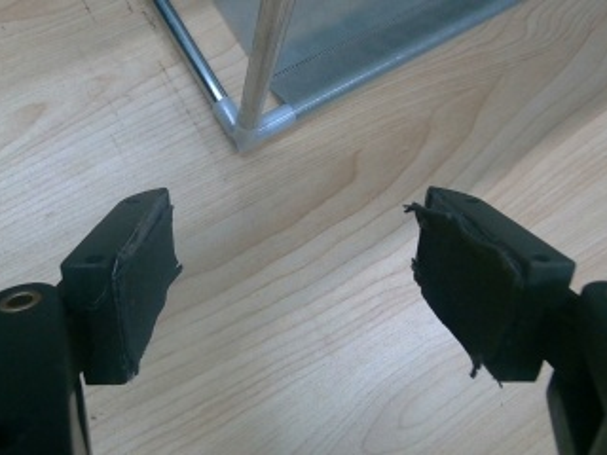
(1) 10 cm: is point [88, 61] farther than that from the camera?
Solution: yep
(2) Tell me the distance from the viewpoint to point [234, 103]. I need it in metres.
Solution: 0.215
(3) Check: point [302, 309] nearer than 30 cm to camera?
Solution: yep
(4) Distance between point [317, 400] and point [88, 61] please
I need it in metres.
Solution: 0.204
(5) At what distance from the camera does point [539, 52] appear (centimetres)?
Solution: 26.9
